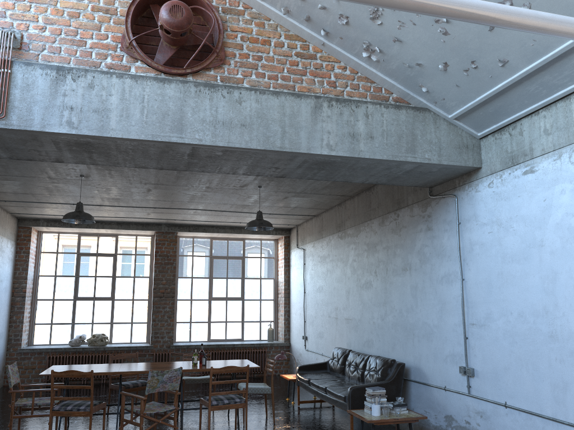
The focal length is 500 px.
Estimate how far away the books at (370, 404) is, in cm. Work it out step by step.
Opposite edges: (364, 402), (380, 404)
Real span: about 21.6 cm
Span in pixels = sqrt((380 - 364)^2 + (404 - 402)^2) = 16 px
Distance from the camera = focal length * real span / span in pixels = 500 * 21.6 / 16 = 675.0 cm
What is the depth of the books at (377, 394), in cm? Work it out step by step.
Opposite edges: (365, 394), (386, 395)
Real span: about 28.1 cm
Span in pixels = sqrt((386 - 365)^2 + (395 - 394)^2) = 21 px
Distance from the camera = focal length * real span / span in pixels = 500 * 28.1 / 21 = 669.0 cm
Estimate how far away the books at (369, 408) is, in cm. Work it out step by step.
Opposite edges: (364, 409), (380, 408)
Real span: about 21.3 cm
Span in pixels = sqrt((380 - 364)^2 + (409 - 408)^2) = 16 px
Distance from the camera = focal length * real span / span in pixels = 500 * 21.3 / 16 = 665.6 cm
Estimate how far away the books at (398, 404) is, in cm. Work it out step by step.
Opposite edges: (389, 404), (407, 404)
Real span: about 23.9 cm
Span in pixels = 407 - 389 = 18 px
Distance from the camera = focal length * real span / span in pixels = 500 * 23.9 / 18 = 663.9 cm
